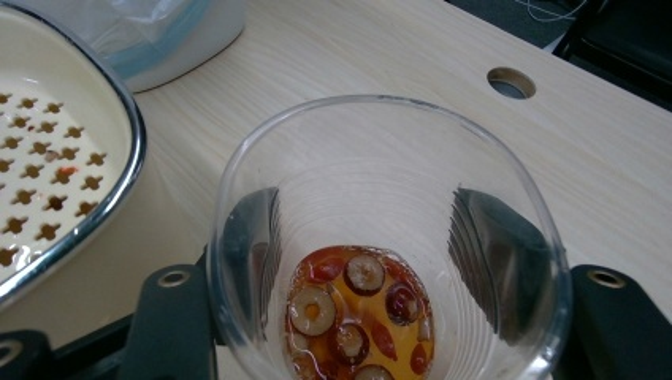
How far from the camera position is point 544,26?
1.591 metres

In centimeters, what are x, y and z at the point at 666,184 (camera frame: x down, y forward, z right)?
(-0.4, 28.7, 27.8)

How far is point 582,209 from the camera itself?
0.265 metres

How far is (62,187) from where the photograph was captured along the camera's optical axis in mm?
123

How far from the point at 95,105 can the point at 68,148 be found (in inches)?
0.77

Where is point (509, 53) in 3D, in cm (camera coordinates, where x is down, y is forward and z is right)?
(-15.0, 37.6, 19.1)

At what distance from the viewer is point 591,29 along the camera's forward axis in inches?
32.94

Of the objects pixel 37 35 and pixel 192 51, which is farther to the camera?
pixel 192 51

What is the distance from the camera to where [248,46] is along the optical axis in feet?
1.120

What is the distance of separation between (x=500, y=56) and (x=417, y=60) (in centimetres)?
9.6

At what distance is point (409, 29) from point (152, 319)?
1.313ft

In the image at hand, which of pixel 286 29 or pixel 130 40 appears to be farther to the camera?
pixel 286 29

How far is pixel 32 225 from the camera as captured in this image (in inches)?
4.48

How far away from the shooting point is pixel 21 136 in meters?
0.134

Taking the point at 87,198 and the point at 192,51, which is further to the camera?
the point at 192,51

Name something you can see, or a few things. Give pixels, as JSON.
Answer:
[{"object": "glass", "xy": [379, 238]}]

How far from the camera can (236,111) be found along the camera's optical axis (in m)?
0.291

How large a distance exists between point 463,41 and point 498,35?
0.049m
